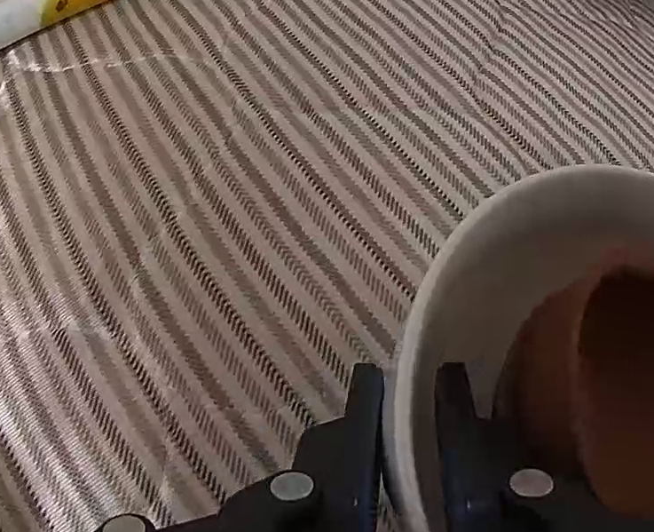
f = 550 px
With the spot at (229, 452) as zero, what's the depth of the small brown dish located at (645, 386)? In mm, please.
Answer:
-23 mm
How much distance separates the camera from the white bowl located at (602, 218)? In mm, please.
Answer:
123 mm
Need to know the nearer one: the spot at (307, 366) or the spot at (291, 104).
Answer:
The spot at (307, 366)
